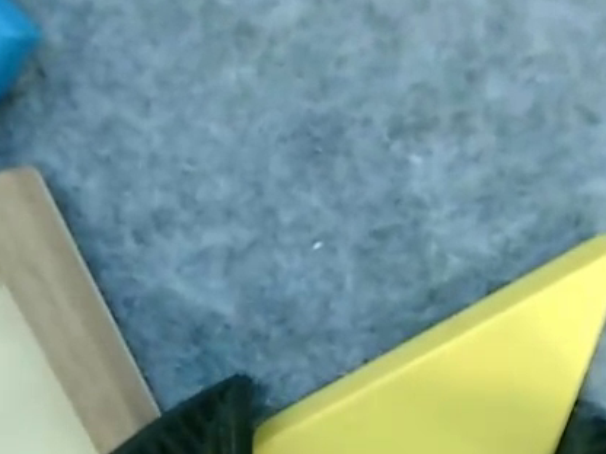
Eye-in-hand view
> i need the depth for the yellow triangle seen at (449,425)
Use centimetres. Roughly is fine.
10 cm
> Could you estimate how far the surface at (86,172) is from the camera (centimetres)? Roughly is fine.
11 cm
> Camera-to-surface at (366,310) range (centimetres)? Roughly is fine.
11 cm
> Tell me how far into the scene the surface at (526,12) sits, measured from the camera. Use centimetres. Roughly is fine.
10 cm
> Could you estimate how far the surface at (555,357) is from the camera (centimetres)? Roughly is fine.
10 cm
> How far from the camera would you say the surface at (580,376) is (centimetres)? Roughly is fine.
10 cm
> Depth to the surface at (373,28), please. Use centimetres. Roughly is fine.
10 cm
